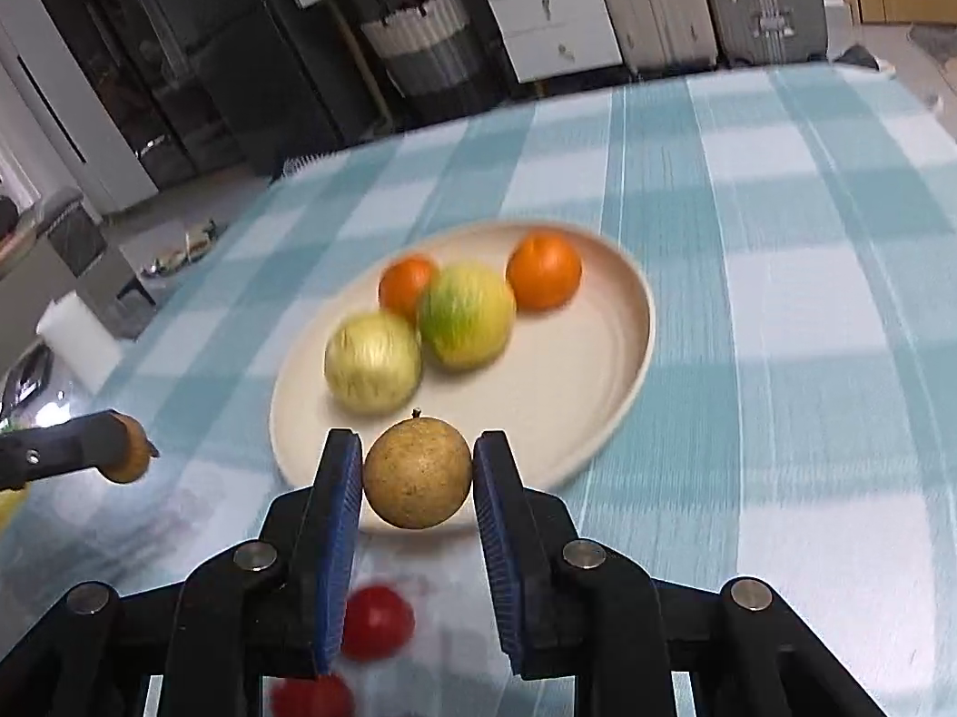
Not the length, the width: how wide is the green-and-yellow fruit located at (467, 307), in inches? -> 1.7
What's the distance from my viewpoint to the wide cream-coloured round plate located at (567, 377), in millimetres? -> 240
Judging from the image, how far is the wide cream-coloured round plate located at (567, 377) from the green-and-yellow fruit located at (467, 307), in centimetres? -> 5.5
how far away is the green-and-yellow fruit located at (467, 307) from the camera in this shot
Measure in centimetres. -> 24.9
